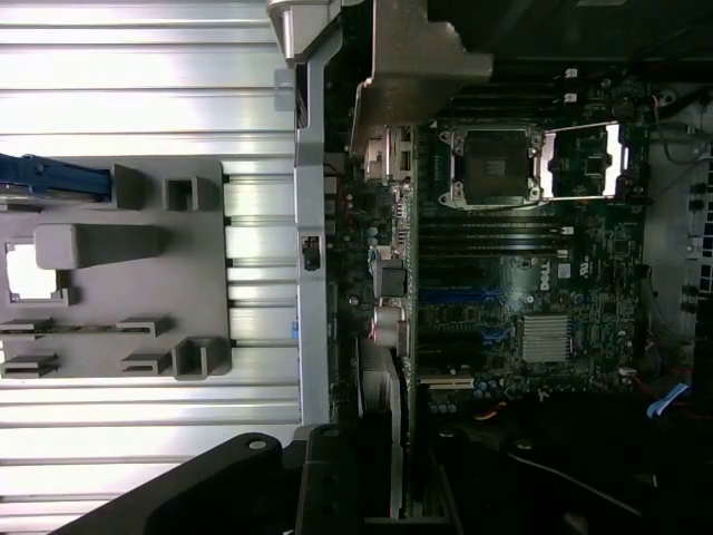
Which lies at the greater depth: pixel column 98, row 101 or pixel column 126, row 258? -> pixel column 98, row 101
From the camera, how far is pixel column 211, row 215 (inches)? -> 16.3
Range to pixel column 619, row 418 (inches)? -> 14.7
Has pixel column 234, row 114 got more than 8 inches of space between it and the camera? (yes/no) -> yes
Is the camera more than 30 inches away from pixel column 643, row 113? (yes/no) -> no
